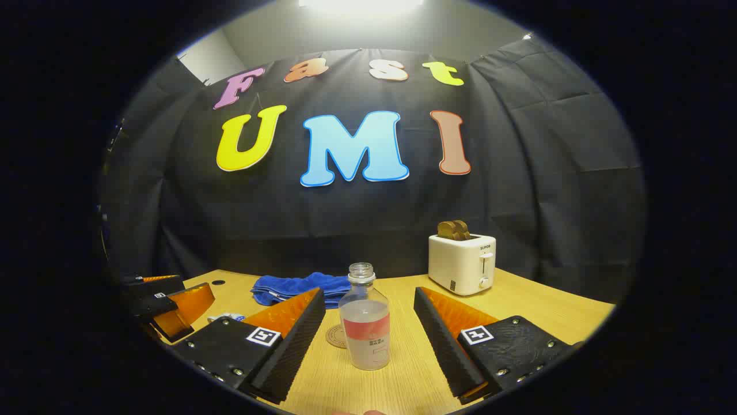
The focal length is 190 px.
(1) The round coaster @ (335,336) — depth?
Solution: About 25.8 centimeters.
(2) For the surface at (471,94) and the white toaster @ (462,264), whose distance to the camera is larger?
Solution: The surface at (471,94).
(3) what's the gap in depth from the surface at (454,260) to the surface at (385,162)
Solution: About 18.6 centimeters.
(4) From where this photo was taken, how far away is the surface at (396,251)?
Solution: About 57.7 centimeters.
